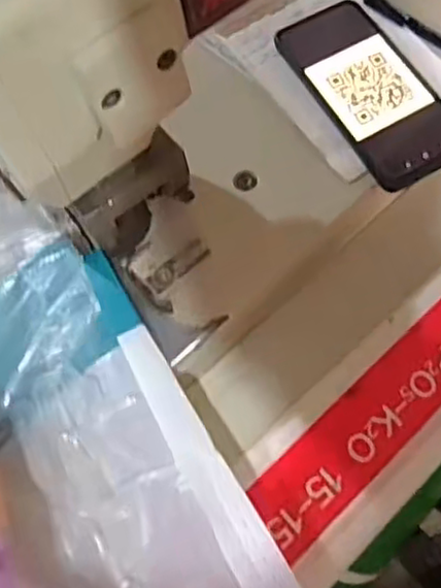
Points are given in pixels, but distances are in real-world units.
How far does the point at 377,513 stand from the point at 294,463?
0.197 ft

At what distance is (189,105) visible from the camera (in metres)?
0.53

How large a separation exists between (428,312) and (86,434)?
0.24 meters

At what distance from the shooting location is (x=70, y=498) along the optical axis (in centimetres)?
45.6

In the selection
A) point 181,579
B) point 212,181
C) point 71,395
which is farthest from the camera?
point 212,181

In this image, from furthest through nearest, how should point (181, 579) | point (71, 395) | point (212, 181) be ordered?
point (212, 181)
point (71, 395)
point (181, 579)

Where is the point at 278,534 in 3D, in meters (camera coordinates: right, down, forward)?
(0.038, 0.146, 0.465)

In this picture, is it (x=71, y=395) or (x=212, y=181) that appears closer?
(x=71, y=395)

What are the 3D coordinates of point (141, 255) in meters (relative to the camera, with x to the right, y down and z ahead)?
(-0.053, -0.028, 0.496)

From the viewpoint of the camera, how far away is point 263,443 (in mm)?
490

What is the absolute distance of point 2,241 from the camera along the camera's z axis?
506mm

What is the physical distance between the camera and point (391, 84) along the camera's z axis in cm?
51.0

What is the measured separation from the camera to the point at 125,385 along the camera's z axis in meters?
0.46

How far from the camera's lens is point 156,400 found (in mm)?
444

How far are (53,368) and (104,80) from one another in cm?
21.2

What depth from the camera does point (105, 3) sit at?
0.30 m

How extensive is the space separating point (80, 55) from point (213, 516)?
26.0 cm

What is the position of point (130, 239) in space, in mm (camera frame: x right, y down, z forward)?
(-63, -39, 505)

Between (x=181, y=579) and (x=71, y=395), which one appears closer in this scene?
(x=181, y=579)

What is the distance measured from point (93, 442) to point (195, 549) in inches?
3.52

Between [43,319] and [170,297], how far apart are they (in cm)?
8.6

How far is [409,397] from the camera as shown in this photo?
1.586 ft
